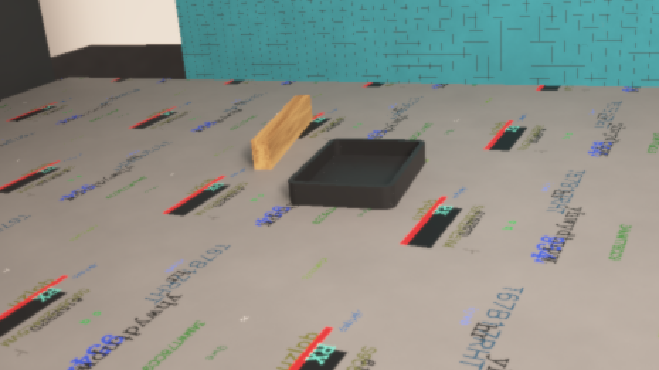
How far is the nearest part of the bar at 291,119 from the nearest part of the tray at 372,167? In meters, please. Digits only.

0.041

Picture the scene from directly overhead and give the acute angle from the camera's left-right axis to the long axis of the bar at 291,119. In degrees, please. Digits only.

77

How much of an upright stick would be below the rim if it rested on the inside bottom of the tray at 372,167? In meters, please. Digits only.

0.013

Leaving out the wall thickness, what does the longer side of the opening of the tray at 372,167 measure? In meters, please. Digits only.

0.096

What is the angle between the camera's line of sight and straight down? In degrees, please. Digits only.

69

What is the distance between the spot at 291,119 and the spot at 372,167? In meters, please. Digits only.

0.115

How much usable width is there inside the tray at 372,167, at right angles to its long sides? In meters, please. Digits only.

0.070

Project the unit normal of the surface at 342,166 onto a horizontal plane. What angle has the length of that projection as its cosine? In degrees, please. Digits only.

90

